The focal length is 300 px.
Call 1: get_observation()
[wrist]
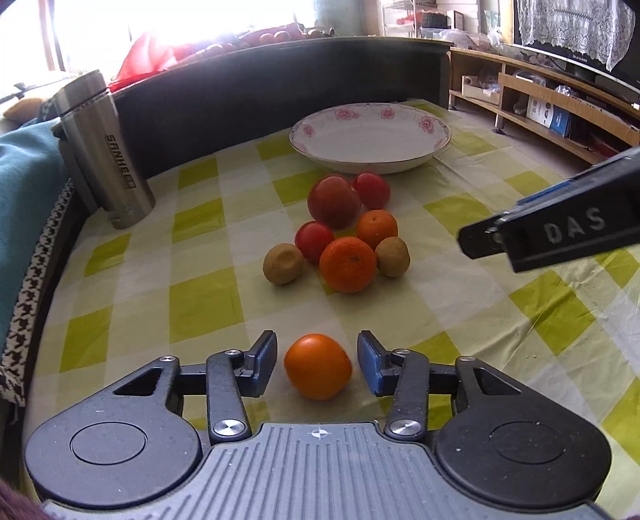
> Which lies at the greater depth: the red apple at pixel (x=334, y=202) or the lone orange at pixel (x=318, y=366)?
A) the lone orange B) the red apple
B
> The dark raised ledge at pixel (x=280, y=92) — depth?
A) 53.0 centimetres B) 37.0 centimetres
B
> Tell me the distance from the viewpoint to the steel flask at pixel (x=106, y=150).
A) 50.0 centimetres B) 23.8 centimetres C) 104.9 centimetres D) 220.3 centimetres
B
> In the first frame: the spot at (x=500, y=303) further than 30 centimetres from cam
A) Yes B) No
B
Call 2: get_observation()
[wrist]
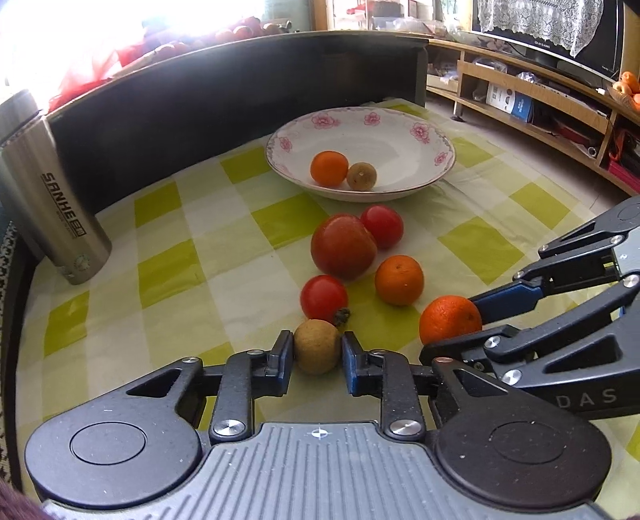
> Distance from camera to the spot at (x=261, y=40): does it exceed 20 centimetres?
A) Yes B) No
A
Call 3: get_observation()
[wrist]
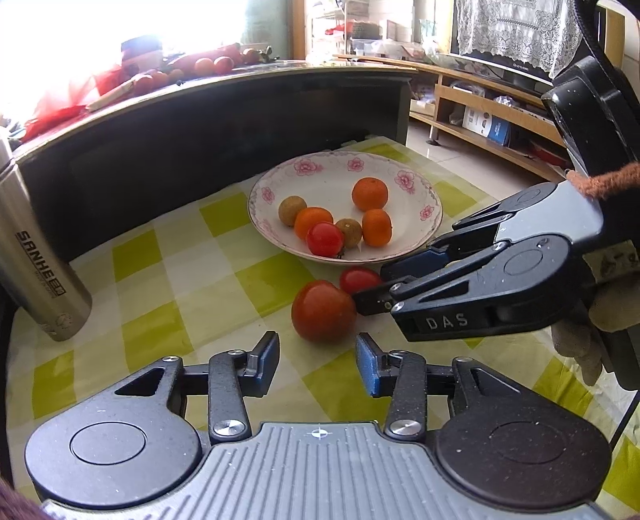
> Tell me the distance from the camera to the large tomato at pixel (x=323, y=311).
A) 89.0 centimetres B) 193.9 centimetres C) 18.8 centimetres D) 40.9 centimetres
C
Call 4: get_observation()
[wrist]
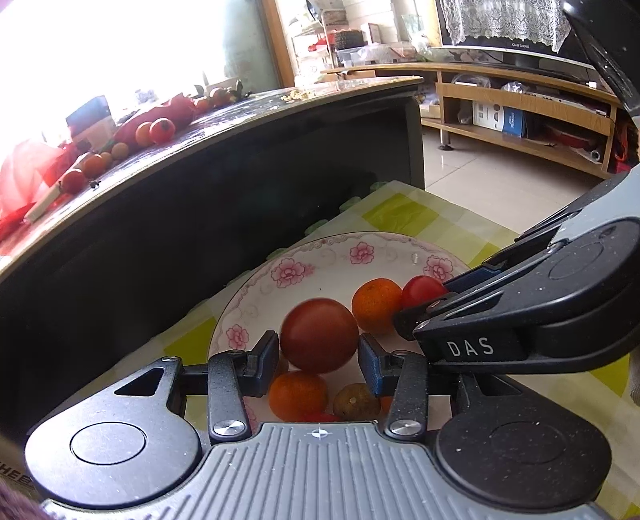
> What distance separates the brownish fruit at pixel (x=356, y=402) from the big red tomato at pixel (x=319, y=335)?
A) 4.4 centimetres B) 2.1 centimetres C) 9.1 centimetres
A
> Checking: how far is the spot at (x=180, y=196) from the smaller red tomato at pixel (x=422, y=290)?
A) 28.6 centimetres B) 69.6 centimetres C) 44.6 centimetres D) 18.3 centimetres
D
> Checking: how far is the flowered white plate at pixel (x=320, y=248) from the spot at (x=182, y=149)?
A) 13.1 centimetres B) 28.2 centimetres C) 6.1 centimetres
A
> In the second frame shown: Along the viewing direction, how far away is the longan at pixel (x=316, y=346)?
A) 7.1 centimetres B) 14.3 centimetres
B
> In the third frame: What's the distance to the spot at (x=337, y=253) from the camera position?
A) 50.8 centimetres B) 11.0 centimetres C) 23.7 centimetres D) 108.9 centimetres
C
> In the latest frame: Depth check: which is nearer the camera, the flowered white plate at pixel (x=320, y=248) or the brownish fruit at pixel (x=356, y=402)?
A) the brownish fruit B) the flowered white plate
A
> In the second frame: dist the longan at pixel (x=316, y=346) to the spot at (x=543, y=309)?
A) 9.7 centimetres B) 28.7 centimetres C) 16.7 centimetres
C
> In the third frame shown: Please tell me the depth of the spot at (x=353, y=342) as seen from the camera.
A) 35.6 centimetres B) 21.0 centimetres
B
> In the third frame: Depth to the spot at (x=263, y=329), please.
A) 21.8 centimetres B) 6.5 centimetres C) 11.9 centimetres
A
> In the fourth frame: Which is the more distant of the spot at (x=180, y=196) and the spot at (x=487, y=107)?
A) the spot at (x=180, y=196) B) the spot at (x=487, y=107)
B
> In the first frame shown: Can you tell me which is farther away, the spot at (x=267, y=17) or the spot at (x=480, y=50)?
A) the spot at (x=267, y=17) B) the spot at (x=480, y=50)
A
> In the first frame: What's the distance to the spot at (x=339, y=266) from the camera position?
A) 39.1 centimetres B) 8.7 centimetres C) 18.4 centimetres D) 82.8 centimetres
C
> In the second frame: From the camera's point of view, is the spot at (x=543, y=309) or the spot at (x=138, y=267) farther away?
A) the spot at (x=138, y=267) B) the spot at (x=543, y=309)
A
